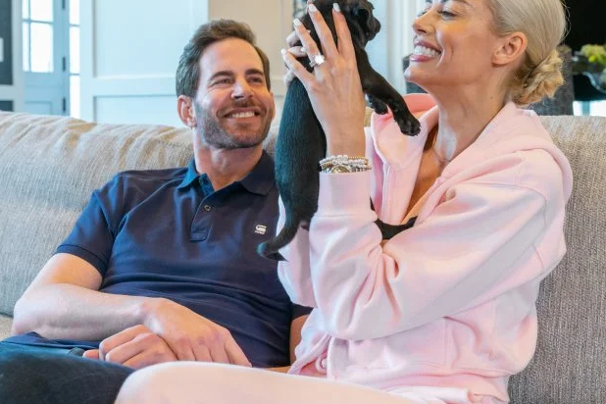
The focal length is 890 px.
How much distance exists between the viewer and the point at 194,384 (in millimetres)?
1114

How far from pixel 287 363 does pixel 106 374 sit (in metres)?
0.66

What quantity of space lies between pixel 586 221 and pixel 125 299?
0.87m

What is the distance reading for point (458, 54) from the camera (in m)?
1.41

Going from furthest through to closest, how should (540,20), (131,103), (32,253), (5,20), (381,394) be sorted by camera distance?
1. (5,20)
2. (131,103)
3. (32,253)
4. (540,20)
5. (381,394)

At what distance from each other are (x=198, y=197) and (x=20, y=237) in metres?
0.64

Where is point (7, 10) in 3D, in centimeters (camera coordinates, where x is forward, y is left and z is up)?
(521, 172, 112)

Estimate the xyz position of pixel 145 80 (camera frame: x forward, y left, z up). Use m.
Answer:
(3.90, 0.69, 0.53)

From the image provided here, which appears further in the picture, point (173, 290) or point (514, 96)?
point (173, 290)

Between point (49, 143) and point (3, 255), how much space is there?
1.04 feet

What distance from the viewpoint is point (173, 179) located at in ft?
6.62

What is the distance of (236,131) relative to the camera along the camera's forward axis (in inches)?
75.5

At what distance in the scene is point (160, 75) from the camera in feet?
12.7

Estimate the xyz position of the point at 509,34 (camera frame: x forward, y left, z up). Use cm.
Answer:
(143, -34, 27)

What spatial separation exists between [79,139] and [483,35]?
50.7 inches

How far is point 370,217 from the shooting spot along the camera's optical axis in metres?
1.28

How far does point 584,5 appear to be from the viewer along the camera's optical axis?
548 centimetres

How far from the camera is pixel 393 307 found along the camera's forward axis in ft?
4.19

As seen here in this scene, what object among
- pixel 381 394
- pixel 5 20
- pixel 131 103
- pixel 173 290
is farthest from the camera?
pixel 5 20

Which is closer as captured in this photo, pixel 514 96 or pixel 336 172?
pixel 336 172

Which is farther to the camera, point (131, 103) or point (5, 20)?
point (5, 20)

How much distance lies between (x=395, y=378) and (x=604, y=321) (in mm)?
445

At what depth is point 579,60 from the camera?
358 cm
